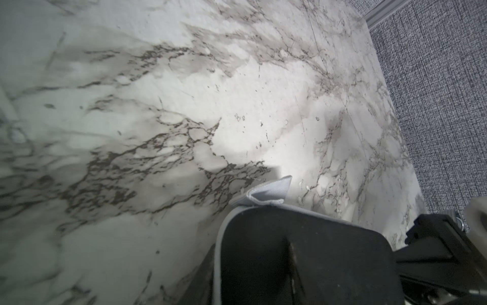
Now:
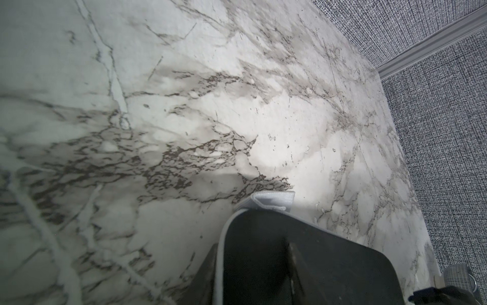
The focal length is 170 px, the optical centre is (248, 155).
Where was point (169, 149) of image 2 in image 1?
[96, 157]
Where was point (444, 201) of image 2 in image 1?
[435, 151]
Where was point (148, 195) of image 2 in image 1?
[72, 221]
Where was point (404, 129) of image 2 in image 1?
[394, 82]
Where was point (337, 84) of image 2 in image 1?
[318, 41]
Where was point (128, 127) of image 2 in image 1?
[25, 140]
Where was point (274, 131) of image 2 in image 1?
[242, 110]
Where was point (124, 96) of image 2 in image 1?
[10, 97]
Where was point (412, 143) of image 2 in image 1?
[403, 96]
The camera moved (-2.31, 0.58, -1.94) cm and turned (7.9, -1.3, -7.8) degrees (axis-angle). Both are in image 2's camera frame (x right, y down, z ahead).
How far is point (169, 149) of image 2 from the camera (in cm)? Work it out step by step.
Match in image 1: (96, 157)
Lens distortion: small
Corrected for the turn = (96, 157) rotated by (-7.9, 1.3, 7.8) degrees = (102, 160)
Disparity in x = 102 − 169 = -67 px
Pixels from centre = 102 − 248 = -146 px
Depth = (focal length × move right − pixels from centre × move ahead) ÷ disparity = (170 × (-2.31) − (-146) × (-1.94)) ÷ (-67) = (-392.7 − 283.24) ÷ (-67) = -675.94 ÷ (-67) = 10.1 cm
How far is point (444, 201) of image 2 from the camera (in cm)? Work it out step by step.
Match in image 1: (435, 151)
Lens distortion: small
Corrected for the turn = (435, 151) rotated by (-7.9, 1.3, 7.8) degrees = (444, 202)
Disparity in y = 202 − 201 = 1 px, too small to triangulate
Estimated depth ≈ 50.8 cm
